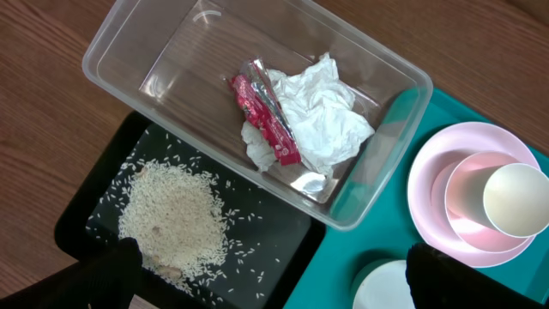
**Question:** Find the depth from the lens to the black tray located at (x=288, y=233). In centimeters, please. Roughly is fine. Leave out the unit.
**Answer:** 36

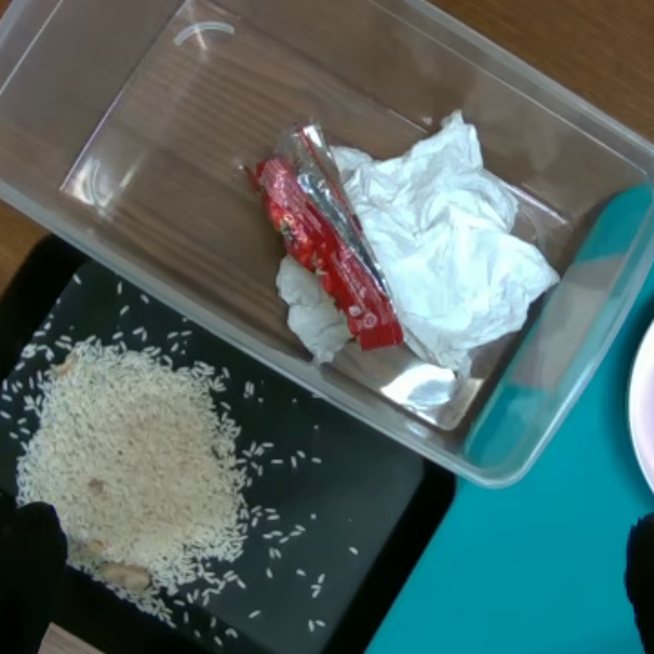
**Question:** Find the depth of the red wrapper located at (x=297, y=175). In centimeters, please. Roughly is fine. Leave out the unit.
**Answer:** 32

